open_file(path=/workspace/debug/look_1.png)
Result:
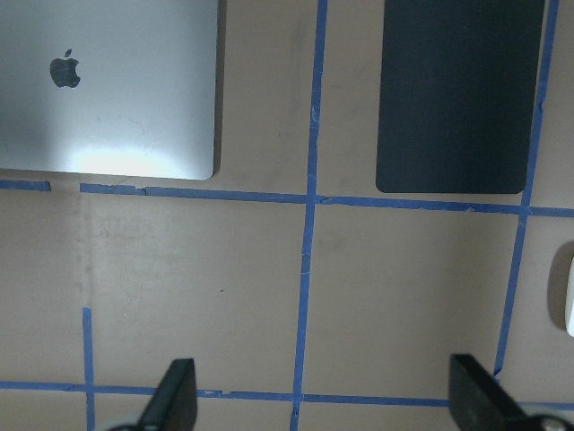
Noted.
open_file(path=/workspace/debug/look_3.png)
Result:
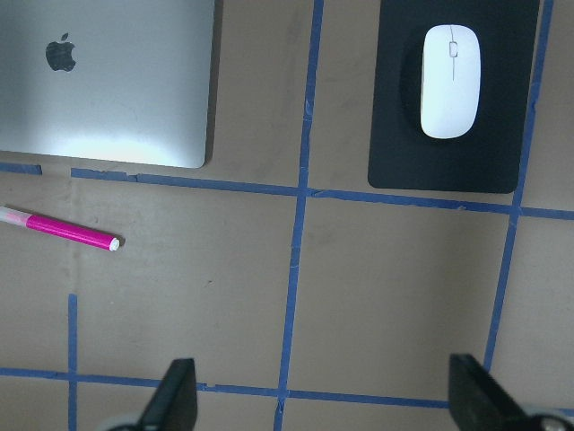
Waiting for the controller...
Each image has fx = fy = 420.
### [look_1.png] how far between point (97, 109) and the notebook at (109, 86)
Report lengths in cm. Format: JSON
{"value_cm": 2.6}

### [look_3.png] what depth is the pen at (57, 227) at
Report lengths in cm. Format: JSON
{"value_cm": 44.9}

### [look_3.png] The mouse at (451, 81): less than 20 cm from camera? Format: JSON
{"value": false}

